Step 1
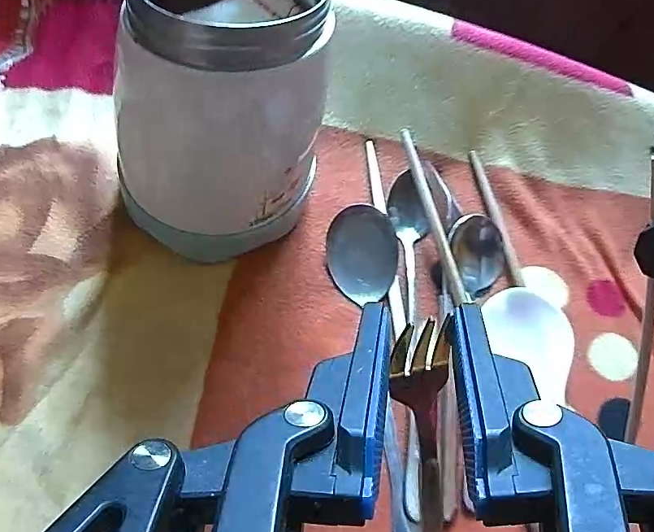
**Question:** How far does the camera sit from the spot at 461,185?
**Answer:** 31.2 cm

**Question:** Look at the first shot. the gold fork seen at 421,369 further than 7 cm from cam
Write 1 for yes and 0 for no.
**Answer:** 1

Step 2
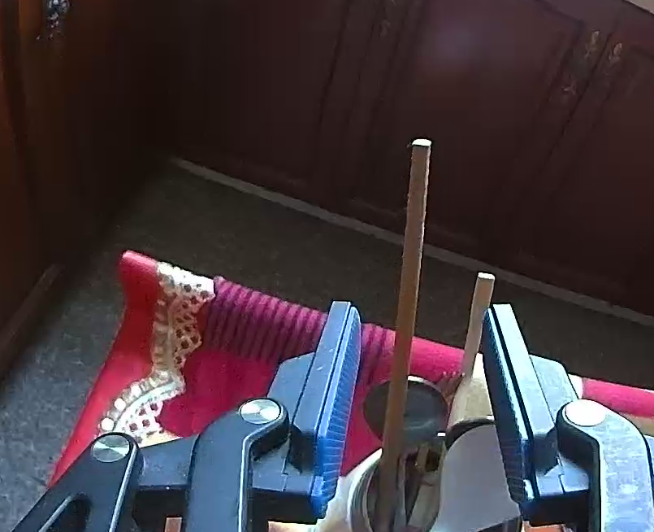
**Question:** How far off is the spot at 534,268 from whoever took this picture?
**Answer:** 112.9 cm

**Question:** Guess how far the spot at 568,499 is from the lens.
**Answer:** 6.8 cm

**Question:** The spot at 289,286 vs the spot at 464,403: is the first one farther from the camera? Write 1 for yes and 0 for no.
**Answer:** 1

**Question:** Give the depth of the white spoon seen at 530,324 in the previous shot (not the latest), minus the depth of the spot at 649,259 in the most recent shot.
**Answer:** -74.3 cm

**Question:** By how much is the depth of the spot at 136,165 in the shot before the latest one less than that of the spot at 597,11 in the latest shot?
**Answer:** 46.7 cm

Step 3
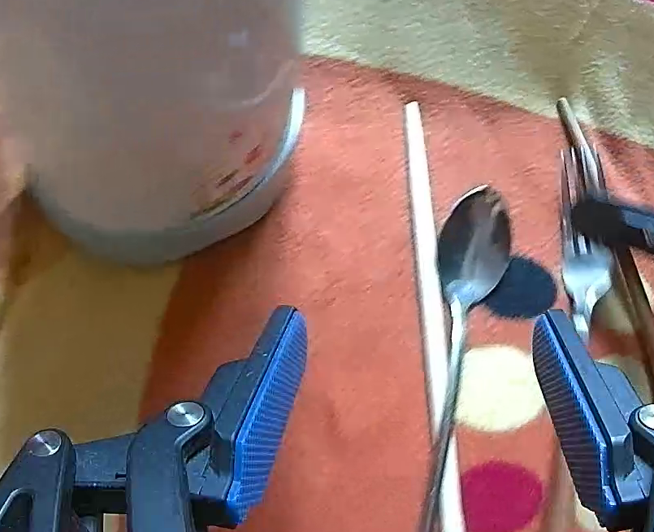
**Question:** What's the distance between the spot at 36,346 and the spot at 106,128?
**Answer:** 8.8 cm

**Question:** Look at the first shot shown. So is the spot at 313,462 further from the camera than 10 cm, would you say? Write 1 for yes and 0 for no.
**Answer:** 0

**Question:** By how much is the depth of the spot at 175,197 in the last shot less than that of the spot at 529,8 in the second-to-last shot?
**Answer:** 58.5 cm

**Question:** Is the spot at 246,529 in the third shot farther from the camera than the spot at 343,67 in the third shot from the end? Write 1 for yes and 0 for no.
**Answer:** 0

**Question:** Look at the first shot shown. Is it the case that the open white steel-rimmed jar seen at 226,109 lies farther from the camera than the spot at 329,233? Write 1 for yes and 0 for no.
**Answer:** 0

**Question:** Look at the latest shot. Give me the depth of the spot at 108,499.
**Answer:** 7.8 cm

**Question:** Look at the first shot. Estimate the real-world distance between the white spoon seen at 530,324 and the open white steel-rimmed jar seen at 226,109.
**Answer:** 18.4 cm

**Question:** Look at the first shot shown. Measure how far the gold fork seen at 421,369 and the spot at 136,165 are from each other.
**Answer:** 15.6 cm

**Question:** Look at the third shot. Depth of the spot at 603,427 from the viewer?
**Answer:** 7.4 cm

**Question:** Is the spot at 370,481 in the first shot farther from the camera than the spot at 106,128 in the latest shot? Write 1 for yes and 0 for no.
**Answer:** 0

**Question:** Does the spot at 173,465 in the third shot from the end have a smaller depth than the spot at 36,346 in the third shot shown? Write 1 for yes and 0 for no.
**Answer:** 1

